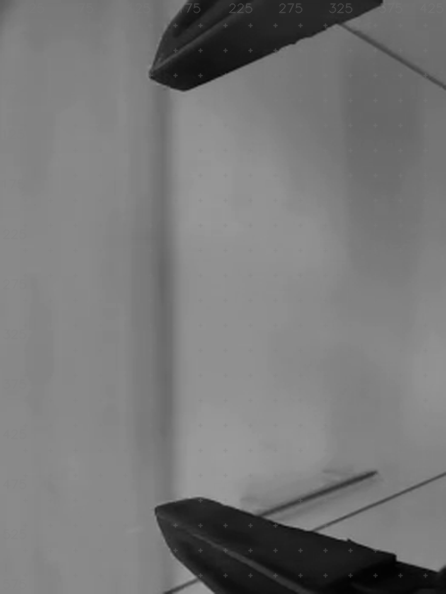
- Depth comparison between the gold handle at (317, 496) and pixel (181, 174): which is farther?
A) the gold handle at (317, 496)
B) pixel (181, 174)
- A
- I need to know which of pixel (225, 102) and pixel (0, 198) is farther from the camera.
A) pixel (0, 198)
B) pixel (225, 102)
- A
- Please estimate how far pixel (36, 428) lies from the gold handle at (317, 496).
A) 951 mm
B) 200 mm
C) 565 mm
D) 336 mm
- B
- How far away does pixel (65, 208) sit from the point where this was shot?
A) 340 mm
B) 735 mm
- A
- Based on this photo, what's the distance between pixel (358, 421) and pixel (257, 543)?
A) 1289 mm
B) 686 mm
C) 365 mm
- C
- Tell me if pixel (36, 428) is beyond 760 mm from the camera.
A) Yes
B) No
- B
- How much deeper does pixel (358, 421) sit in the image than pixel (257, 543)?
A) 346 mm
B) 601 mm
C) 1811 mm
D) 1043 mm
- A
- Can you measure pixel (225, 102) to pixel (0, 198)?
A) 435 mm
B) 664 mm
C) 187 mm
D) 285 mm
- C
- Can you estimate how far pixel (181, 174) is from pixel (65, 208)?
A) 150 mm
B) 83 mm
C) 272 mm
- B
